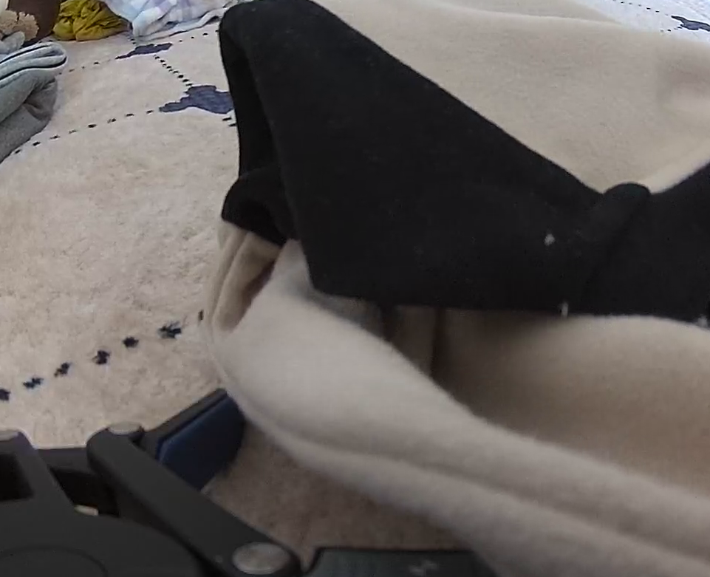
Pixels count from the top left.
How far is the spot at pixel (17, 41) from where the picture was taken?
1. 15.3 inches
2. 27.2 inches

1

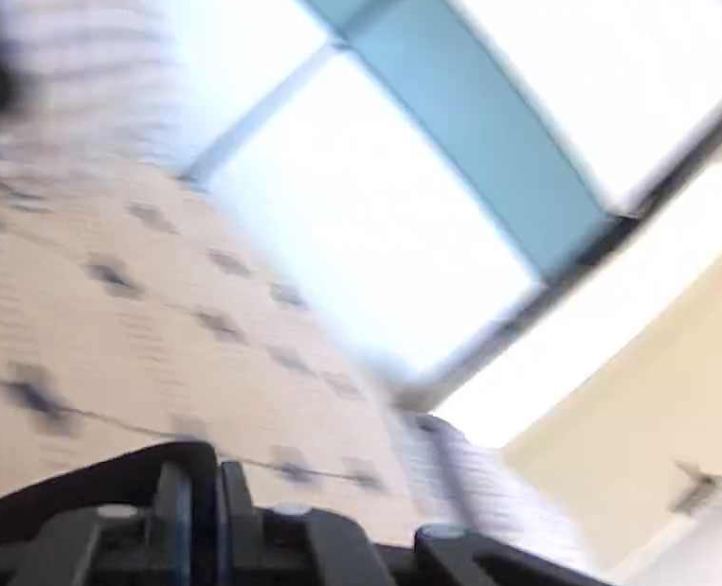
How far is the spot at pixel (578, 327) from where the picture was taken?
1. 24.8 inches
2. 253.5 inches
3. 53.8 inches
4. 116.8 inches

4

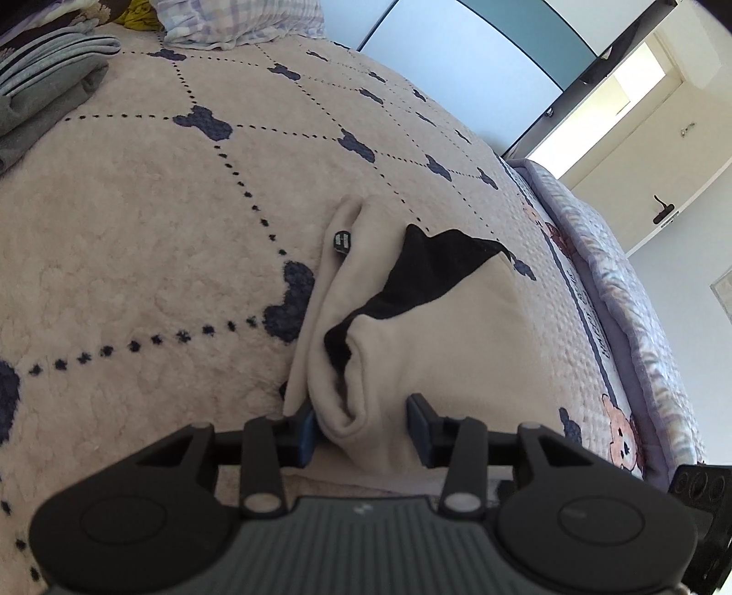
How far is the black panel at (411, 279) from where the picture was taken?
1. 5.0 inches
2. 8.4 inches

2

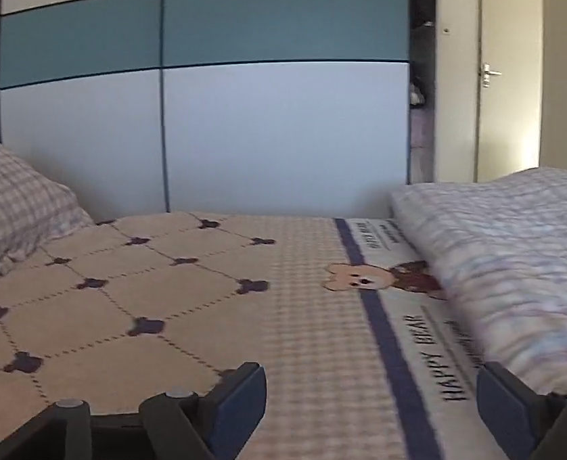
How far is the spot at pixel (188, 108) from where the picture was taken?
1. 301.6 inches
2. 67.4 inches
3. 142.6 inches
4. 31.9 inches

2

